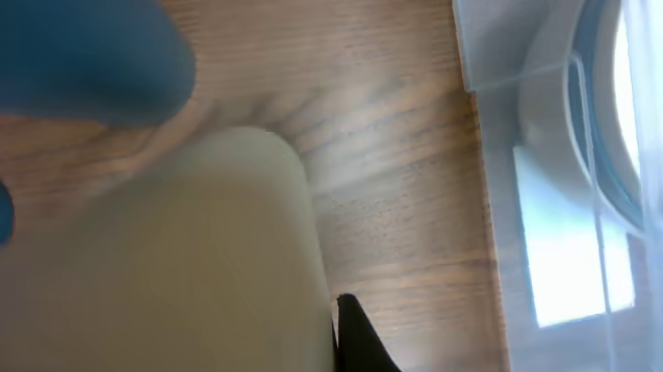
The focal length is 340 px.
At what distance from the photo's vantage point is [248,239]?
8.29 inches

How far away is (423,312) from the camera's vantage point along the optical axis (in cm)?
22.4

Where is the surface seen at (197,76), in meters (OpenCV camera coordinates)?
(-0.082, -0.067, 0.207)

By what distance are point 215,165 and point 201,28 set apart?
0.275ft

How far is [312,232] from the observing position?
21.6 cm

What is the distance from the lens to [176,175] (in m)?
0.210

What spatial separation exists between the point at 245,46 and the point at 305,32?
38mm

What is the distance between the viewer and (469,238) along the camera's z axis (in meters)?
0.223

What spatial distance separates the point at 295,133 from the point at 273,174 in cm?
2.9

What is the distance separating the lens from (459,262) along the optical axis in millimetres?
224

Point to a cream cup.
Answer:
(177, 270)

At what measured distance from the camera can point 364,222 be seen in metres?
0.218

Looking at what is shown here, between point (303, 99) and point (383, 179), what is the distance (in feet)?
0.235

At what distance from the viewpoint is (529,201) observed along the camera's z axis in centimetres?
22.2

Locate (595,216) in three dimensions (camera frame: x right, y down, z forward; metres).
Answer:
(0.177, 0.021, 0.222)
